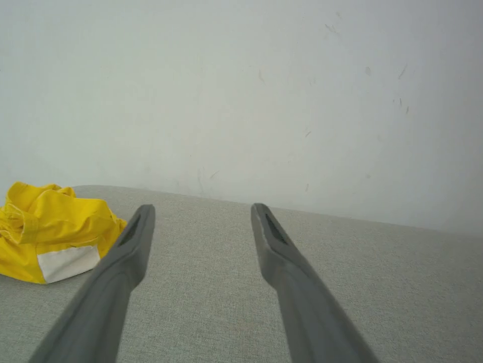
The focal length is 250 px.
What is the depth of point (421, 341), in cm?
22.7
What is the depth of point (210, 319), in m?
0.241
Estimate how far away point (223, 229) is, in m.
0.383
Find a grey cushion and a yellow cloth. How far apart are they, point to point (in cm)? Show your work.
Grey cushion: at (433, 289), depth ≈ 29.1 cm
Yellow cloth: at (37, 240), depth ≈ 24.2 cm
Difference across the image ≈ 45.0 cm
Depth difference = 29.1 − 24.2 = 4.9 cm
Total distance = √(difference across the image² + depth difference²) = √(45.0² + 4.9²) = 45.3 cm
